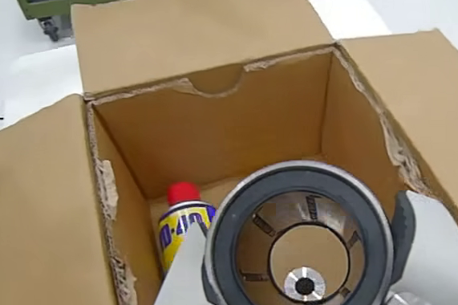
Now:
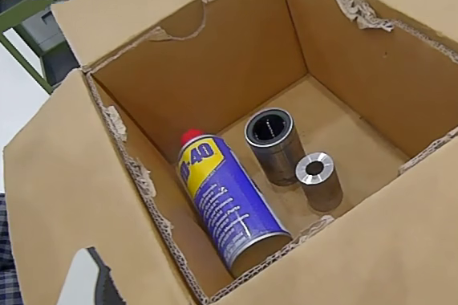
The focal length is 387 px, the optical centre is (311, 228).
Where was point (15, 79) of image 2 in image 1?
out of view
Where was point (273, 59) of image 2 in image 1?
[291, 133]
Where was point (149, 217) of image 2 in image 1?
out of view
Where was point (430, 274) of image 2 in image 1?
out of view
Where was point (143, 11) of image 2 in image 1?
[174, 51]
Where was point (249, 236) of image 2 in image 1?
out of view
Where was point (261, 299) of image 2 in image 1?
out of view
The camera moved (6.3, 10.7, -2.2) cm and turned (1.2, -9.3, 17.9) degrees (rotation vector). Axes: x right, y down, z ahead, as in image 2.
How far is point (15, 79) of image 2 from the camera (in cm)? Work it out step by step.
Same point in image 1: out of view, so can't triangulate
Estimated depth ~ 184.1 cm
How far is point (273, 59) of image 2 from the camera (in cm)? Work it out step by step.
Same point in image 1: (291, 133)
Lens distortion: small
Without the rotation = (291, 133) rotated by (-1.2, 9.3, -17.9) degrees = (326, 143)
Parallax in y = 143 - 59 = 84 px
Pixels from centre = 143 - 228 = -85 px
Depth = (focal length * move down - pixels from centre * move ahead) / parallax = (387 * 10.7 - (-85) * (-2.2)) / 84 = (4140.9 - 187) / 84 = 3953.9 / 84 = 47.1 cm
